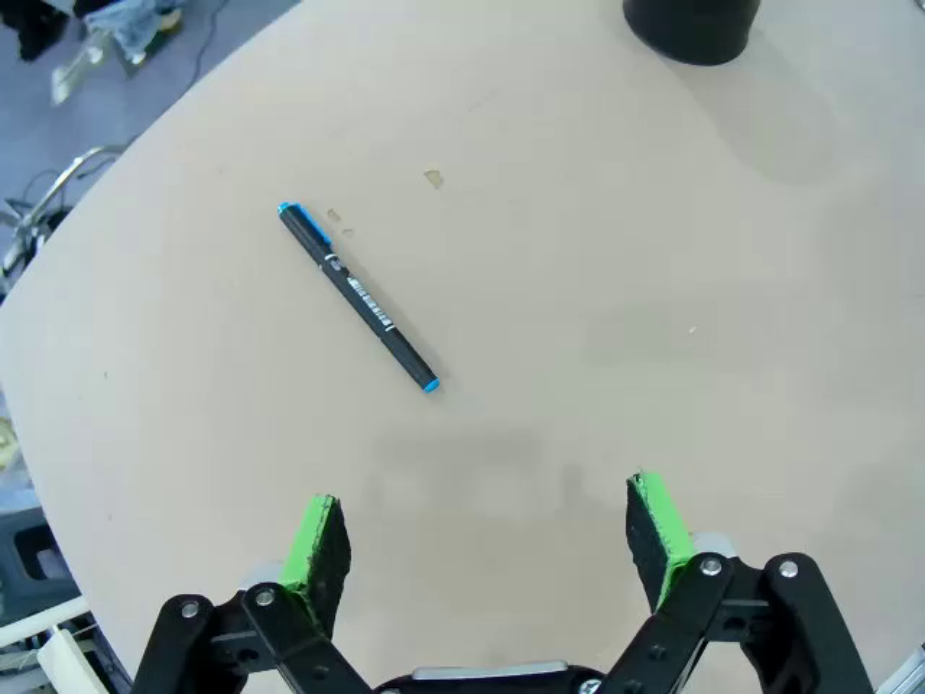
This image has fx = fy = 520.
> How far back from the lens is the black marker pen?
Maybe 265 mm.
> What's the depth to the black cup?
It's roughly 220 mm from the lens.
